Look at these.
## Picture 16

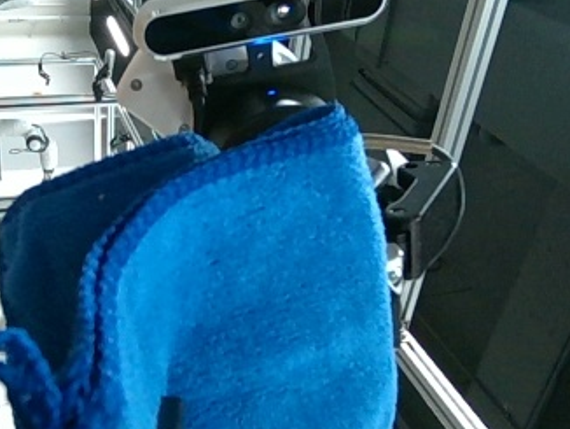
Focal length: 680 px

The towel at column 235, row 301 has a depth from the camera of 16.8 cm.
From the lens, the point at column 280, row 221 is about 17.2 cm away.
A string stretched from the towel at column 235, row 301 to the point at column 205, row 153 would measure 3.9 cm.
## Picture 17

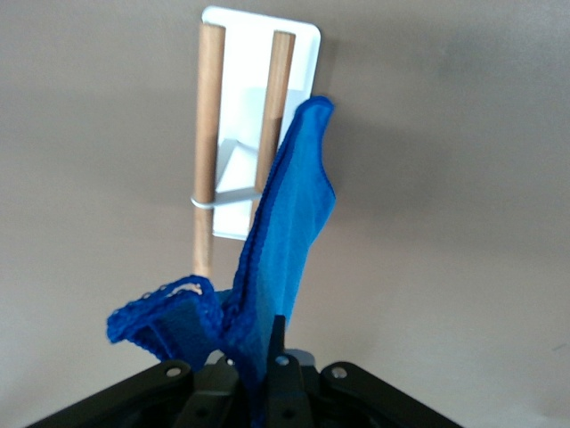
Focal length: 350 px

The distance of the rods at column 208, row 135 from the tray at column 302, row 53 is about 14.4 cm.
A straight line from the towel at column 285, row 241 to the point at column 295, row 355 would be 5.8 cm long.
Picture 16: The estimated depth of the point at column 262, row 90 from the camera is 30.4 cm.
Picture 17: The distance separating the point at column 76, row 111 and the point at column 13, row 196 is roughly 14.8 cm.
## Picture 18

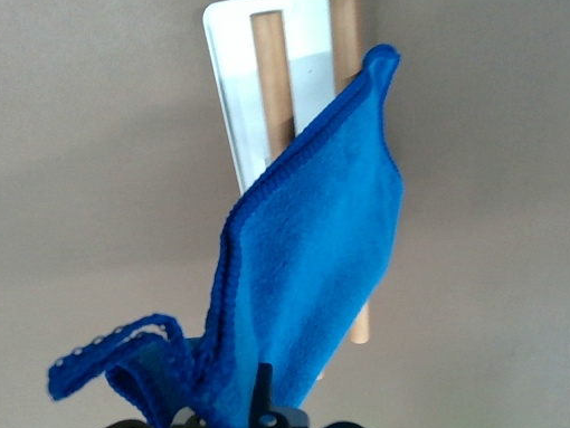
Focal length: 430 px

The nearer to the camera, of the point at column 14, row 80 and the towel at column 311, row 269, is the towel at column 311, row 269.
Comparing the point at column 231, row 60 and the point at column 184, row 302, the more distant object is the point at column 184, row 302.
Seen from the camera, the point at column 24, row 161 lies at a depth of 34.3 cm.
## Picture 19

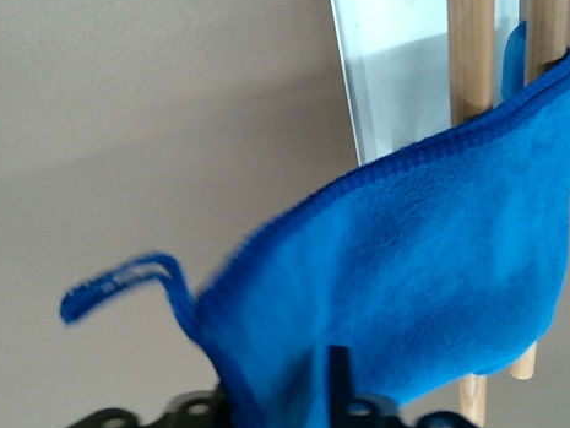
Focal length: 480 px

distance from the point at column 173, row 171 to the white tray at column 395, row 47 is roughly 16.4 cm
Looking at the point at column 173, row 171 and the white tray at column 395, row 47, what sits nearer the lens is the white tray at column 395, row 47.
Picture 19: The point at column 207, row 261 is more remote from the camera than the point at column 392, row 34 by 8.4 cm.
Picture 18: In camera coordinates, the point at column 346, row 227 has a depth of 21.8 cm.
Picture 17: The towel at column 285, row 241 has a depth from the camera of 17.1 cm.
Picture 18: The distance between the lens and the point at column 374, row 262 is 24.6 cm.
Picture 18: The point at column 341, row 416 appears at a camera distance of 52.7 cm.
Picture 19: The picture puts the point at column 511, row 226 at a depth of 18.5 cm.
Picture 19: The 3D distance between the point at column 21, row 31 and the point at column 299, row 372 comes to 25.7 cm.
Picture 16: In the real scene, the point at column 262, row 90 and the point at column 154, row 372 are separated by 17.9 cm, point to point.
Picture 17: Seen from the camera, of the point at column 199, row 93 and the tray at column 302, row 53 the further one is the tray at column 302, row 53.
